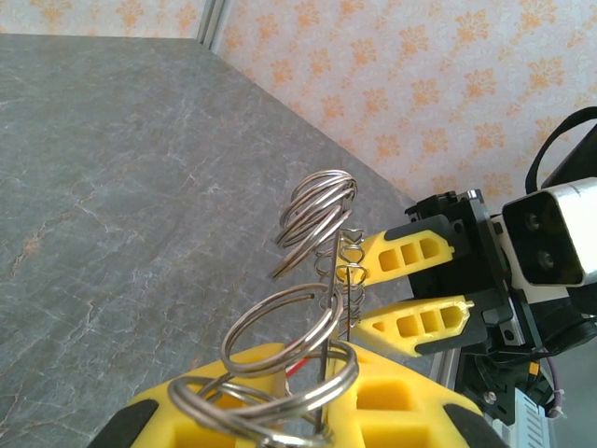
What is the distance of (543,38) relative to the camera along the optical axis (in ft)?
1.889

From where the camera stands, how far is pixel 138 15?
674mm

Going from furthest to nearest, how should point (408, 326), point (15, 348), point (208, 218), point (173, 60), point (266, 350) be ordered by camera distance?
point (173, 60), point (208, 218), point (15, 348), point (408, 326), point (266, 350)

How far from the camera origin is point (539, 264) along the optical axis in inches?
6.66

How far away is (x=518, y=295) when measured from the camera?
204 millimetres

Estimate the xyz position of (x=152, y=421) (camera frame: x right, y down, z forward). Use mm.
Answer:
(-23, 32, 58)

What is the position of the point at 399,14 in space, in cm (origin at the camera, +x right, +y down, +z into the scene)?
(19.0, -37.8, 65.4)

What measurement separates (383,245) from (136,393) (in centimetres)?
20.6

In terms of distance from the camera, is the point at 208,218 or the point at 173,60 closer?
the point at 208,218

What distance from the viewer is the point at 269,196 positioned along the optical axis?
1.658ft

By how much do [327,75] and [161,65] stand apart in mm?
325

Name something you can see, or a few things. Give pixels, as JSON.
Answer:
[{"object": "keyring", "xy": [335, 312]}]

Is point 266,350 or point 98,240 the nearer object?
point 266,350

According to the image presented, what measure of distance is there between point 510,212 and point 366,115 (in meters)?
0.614

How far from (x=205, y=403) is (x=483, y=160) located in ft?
2.412

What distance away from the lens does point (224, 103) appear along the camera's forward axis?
646 mm

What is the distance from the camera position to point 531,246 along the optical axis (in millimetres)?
172

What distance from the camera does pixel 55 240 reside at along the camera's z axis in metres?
0.317
